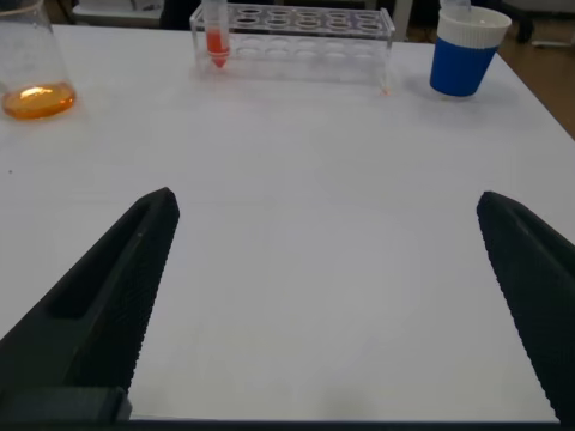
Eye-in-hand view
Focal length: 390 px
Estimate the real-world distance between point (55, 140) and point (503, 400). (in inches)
About 17.4 inches.

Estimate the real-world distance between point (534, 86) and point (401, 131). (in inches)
About 88.6 inches.

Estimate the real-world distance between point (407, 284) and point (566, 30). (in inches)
About 143.0 inches.

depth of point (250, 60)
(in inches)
I'd estimate 21.2 inches.

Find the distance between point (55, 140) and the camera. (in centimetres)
39.8 centimetres, roughly.

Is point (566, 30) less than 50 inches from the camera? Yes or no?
No.

